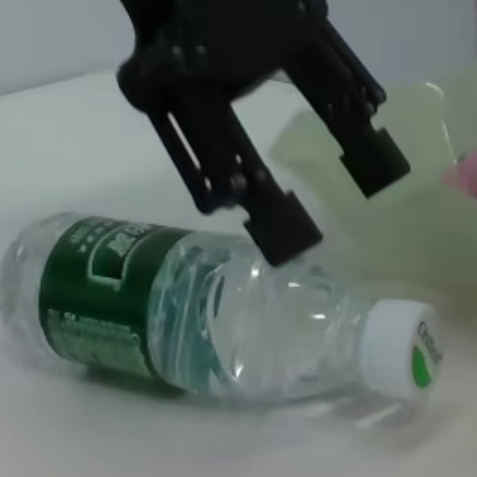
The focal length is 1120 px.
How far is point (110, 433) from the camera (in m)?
0.41
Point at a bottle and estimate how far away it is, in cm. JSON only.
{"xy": [180, 307], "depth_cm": 39.8}
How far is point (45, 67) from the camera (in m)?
0.97
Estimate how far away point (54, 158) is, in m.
0.76
